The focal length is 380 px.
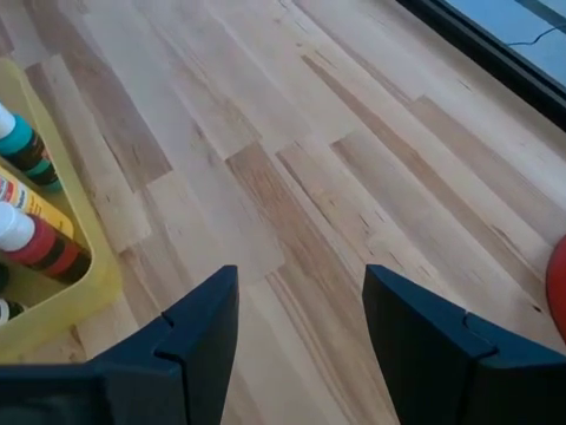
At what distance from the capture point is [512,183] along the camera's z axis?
1.099 ft

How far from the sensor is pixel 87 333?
297 mm

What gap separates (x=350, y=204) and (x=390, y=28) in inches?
8.88

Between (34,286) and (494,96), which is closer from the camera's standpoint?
(34,286)

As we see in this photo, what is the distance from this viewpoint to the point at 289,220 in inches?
13.04

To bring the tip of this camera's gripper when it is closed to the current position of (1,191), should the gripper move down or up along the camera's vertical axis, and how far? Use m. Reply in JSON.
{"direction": "up", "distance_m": 0.032}

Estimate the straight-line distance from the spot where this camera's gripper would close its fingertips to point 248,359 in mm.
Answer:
199

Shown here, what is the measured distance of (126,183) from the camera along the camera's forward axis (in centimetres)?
35.6

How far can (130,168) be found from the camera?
0.36 metres

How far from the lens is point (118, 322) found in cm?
29.9

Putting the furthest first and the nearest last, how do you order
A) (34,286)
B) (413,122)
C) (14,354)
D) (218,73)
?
(218,73) > (413,122) > (34,286) > (14,354)

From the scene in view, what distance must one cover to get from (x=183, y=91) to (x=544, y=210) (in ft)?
1.17

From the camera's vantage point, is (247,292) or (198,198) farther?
(198,198)

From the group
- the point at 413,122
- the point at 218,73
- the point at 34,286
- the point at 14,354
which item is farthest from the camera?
the point at 218,73

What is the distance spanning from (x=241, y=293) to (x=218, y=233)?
0.06 metres

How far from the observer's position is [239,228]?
33.0 cm

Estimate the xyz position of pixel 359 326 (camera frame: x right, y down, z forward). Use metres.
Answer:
(0.057, 0.086, 0.289)

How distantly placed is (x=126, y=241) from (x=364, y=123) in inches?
9.73

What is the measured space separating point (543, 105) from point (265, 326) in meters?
0.32

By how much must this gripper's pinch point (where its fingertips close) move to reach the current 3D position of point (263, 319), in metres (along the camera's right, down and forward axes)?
(-0.022, 0.064, 0.186)

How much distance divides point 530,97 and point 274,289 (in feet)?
0.99

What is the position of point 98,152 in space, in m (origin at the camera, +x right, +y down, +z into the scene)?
(-0.185, -0.060, 0.373)

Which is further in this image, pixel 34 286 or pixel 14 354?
pixel 34 286

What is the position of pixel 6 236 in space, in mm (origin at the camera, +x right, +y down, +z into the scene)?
(-174, 15, 231)

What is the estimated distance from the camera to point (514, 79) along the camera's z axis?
14.73 inches

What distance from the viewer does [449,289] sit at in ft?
0.98

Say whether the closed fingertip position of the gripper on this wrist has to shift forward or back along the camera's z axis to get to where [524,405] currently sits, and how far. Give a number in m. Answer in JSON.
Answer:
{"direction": "back", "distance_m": 0.060}
